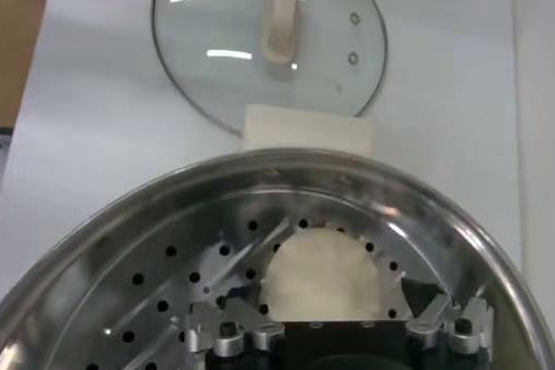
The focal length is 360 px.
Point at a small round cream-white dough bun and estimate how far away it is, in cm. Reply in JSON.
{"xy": [322, 255], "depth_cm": 26.1}
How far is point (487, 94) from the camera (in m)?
0.490
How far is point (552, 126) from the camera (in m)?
0.474
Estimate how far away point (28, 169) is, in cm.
34.7
